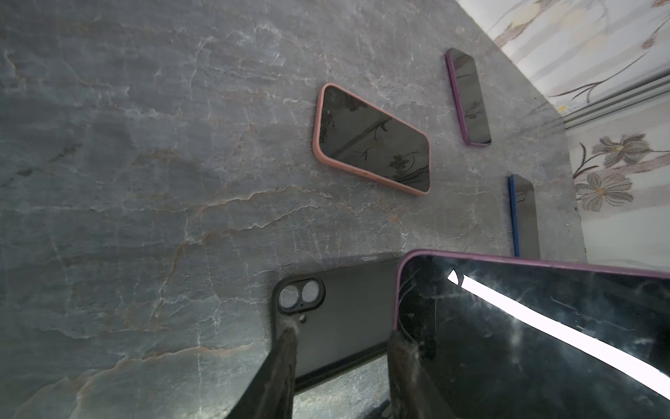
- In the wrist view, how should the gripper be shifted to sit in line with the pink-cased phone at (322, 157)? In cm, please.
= left by 1.5, then up by 3.2
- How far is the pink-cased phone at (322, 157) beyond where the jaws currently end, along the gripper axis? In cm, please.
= 14.0
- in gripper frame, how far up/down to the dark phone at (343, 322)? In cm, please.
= down by 7.9
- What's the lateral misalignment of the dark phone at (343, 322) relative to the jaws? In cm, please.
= right by 0.2
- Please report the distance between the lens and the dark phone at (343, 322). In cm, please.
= 19.4
